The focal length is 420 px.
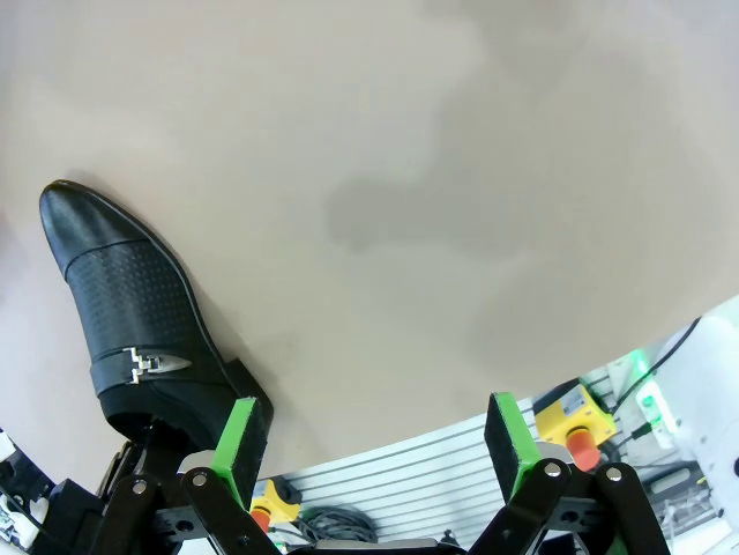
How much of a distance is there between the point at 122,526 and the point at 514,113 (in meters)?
0.25

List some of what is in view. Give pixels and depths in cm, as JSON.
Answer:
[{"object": "red stop button", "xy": [583, 437], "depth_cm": 40.8}, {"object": "shoe", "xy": [140, 325], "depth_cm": 25.3}]

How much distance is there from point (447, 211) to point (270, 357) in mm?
178

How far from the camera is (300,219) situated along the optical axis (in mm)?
263

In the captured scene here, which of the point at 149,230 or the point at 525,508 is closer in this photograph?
the point at 525,508

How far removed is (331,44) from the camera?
0.21m

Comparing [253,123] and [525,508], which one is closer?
[525,508]

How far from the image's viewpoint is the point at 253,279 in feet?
0.95

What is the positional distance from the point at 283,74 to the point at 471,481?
589 millimetres

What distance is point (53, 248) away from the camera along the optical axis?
25.4 cm

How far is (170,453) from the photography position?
0.27 metres

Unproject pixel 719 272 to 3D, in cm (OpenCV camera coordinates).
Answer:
(26.6, -1.0, 23.8)

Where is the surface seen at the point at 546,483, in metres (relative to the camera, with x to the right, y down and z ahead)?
(0.042, 0.047, 0.085)

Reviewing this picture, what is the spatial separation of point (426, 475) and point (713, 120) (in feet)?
1.87

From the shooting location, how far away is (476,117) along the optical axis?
0.22 metres

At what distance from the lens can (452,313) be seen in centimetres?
28.3

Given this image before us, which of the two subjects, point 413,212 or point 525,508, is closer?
point 525,508

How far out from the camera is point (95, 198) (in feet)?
0.83
